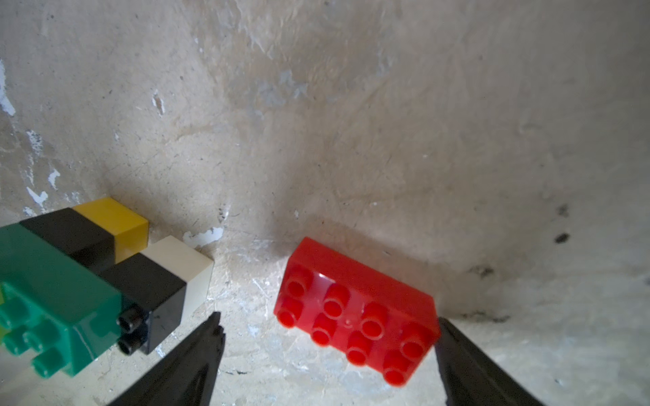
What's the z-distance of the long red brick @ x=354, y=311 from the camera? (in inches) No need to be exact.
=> approx. 4 inches
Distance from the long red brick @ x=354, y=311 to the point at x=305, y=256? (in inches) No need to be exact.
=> approx. 1 inch
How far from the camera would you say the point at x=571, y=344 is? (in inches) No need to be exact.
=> approx. 4 inches
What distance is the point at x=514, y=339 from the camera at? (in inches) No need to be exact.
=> approx. 4 inches
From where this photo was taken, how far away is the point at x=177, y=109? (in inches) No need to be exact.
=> approx. 4 inches
